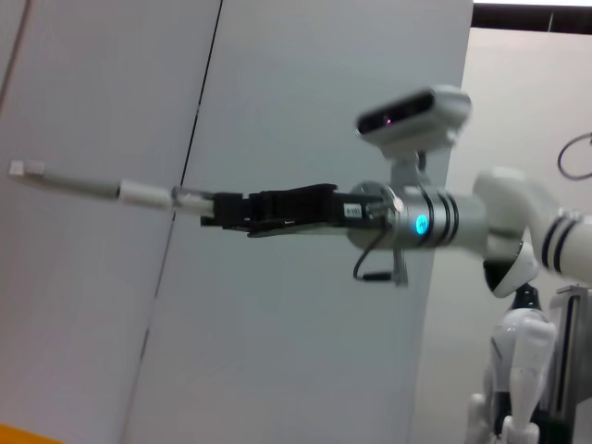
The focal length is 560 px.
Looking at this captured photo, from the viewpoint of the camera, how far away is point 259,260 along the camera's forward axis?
853 millimetres

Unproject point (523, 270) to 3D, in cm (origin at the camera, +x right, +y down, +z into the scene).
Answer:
(80.3, 15.7, 195.5)

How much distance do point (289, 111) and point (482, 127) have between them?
252.3cm

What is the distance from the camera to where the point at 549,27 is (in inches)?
151.55

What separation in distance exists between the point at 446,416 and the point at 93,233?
2182 mm

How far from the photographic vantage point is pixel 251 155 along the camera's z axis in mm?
882

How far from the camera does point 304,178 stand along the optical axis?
859mm

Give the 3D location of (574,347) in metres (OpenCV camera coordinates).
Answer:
(0.914, 0.393, 1.824)

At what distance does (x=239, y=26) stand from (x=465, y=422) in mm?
2096

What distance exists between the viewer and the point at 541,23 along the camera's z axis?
3.888 m

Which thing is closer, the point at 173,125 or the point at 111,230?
the point at 111,230

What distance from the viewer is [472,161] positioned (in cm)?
308.7

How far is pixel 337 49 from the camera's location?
89.0cm

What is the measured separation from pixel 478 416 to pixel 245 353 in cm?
164.2

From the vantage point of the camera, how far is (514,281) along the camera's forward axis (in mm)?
1955

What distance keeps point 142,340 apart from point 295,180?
13.16 inches

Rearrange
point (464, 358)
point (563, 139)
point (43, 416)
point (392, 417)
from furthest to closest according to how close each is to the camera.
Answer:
point (563, 139)
point (464, 358)
point (392, 417)
point (43, 416)

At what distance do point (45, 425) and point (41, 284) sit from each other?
0.172 metres

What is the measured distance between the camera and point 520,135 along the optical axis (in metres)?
3.076

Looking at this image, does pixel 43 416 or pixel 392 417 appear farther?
pixel 392 417

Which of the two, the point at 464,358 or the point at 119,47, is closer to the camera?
the point at 119,47

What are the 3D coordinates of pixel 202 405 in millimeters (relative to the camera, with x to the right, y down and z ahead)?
(-128, 264, 827)

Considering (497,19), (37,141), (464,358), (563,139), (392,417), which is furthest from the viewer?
(497,19)
